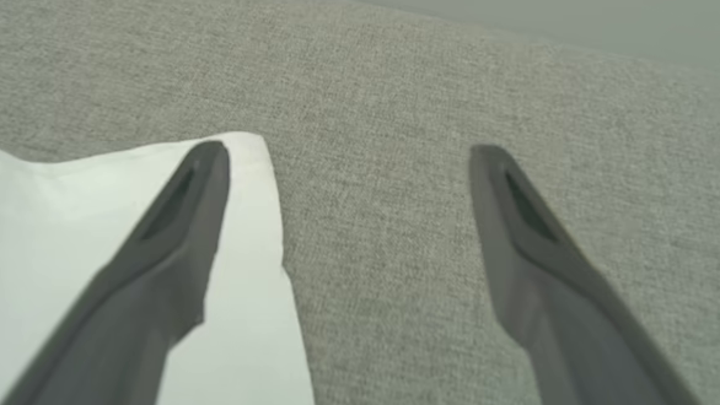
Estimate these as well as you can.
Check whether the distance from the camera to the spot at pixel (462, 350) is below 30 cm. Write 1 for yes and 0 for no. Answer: 1
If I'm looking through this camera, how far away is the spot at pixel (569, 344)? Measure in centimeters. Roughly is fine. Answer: 8 cm.
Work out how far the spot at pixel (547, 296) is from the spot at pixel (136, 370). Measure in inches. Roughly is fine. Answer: 2 in.
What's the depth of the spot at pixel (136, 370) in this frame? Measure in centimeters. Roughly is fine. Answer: 7 cm.
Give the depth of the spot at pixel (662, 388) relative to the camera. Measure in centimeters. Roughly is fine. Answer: 7 cm.
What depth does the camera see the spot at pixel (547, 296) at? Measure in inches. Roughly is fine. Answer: 3 in.
